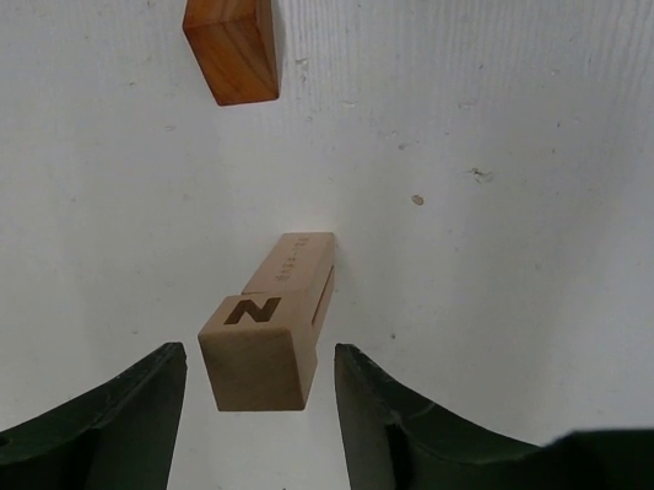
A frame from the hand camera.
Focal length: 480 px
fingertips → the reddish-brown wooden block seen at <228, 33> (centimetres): 12.4
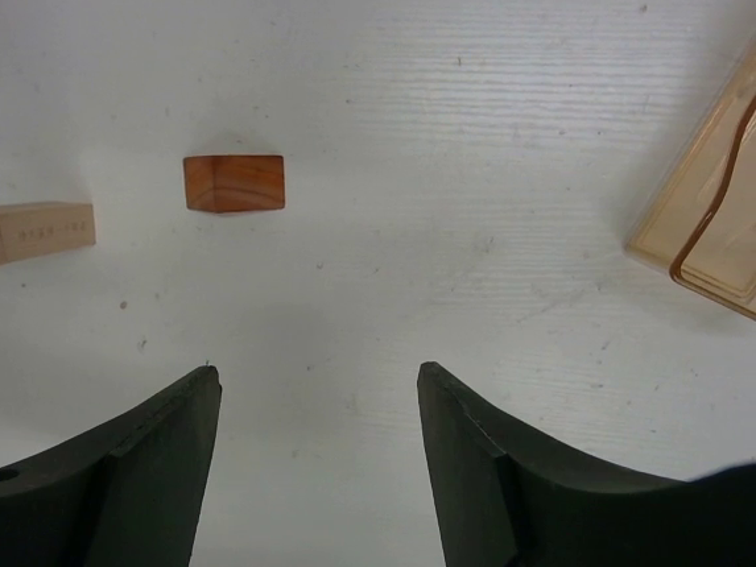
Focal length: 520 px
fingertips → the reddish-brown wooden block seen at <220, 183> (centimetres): 15.8
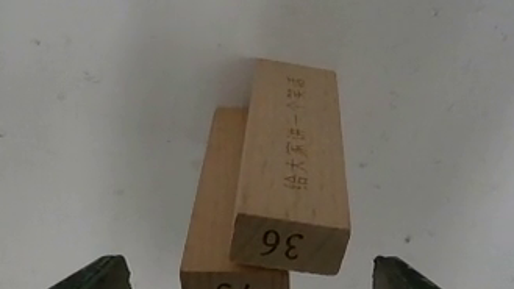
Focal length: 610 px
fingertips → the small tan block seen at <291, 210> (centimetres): 2.8
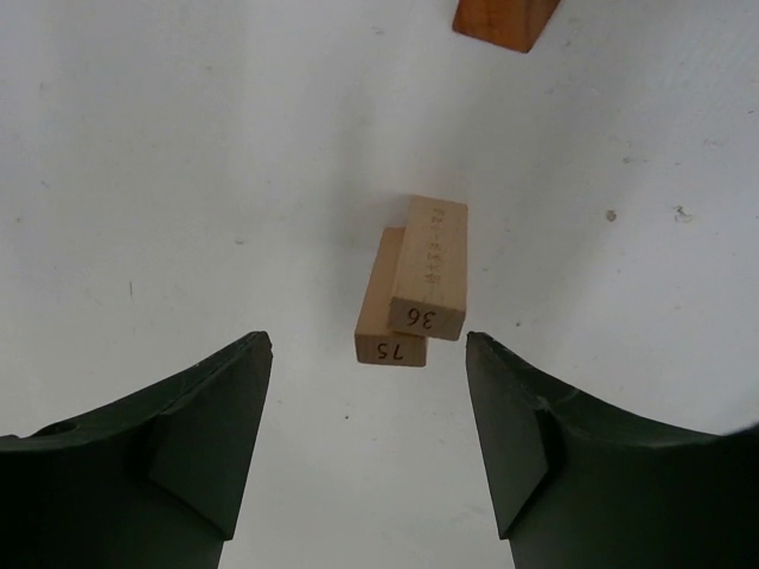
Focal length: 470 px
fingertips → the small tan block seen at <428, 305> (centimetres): 2.4
